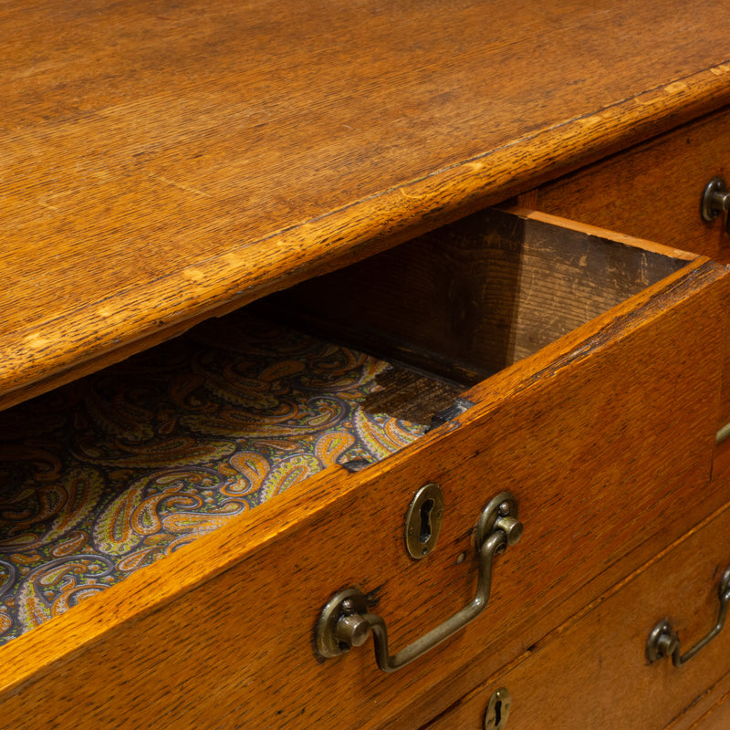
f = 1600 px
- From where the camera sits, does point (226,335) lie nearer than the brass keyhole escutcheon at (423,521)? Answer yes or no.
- no
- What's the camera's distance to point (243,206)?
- Roughly 76.9 centimetres from the viewpoint.
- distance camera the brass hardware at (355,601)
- Roughly 68.5 centimetres from the viewpoint.
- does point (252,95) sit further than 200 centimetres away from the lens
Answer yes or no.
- no
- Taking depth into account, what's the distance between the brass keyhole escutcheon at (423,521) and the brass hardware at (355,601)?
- Approximately 5.0 centimetres.
